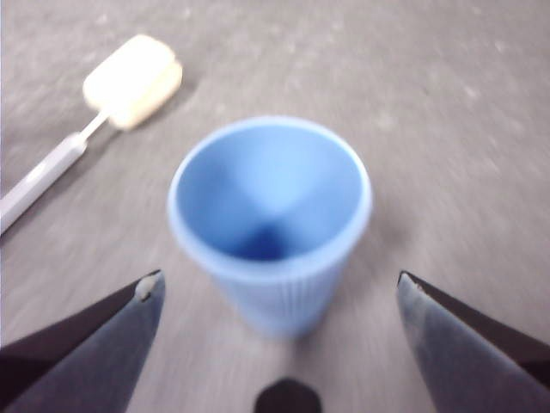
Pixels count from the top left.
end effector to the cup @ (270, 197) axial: 2.8 inches
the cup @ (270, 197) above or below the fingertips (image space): above
